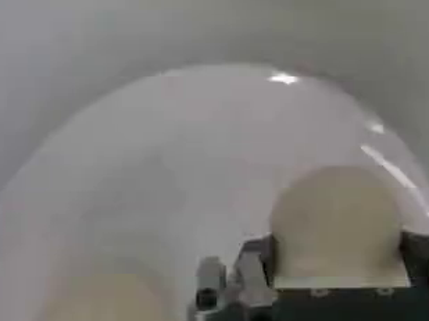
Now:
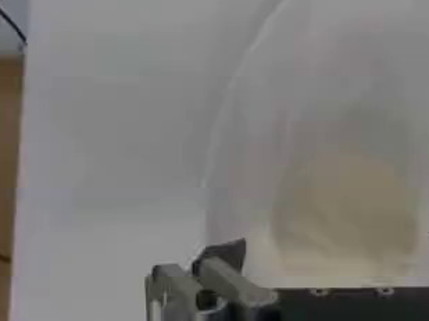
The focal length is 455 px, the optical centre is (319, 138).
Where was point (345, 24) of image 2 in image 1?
[93, 166]
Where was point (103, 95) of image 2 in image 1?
out of view
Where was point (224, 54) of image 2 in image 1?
out of view
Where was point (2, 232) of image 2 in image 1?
out of view
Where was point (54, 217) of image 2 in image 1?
out of view
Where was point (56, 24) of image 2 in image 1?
out of view
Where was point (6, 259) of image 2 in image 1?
out of view
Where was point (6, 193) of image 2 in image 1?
out of view
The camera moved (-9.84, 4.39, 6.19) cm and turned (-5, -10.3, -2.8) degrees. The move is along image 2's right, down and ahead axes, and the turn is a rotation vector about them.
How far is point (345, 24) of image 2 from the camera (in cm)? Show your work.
Same point in image 1: (93, 166)
Lens distortion: small
Without the rotation = (93, 166) rotated by (5, 10.3, 2.8) degrees = (188, 117)
Disparity in x = 188 - 345 = -157 px
Pixels from centre = 188 - 319 = -131 px
Depth = (focal length * move right - pixels from centre * move ahead) / disparity = (455 * (-9.84) - (-131) * 6.19) / (-157) = (-4477.2 - (-810.89)) / (-157) = -3666.31 / (-157) = 23.4 cm
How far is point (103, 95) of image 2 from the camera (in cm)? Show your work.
Same point in image 1: out of view, so can't triangulate
Estimated depth ≈ 23.9 cm
